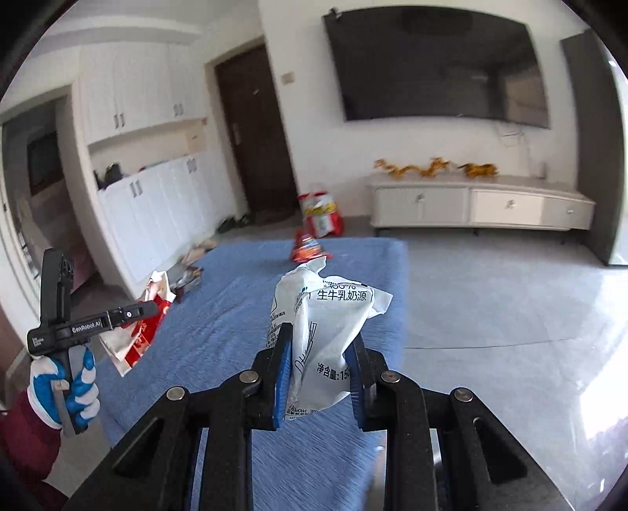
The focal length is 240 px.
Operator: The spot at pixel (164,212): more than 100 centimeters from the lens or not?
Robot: yes
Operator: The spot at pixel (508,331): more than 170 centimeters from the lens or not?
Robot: no
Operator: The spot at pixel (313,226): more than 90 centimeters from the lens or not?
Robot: yes
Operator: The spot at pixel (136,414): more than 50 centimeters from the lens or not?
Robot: no
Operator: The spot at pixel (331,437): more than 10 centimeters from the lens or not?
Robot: yes
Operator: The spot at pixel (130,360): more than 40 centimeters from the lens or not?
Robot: no
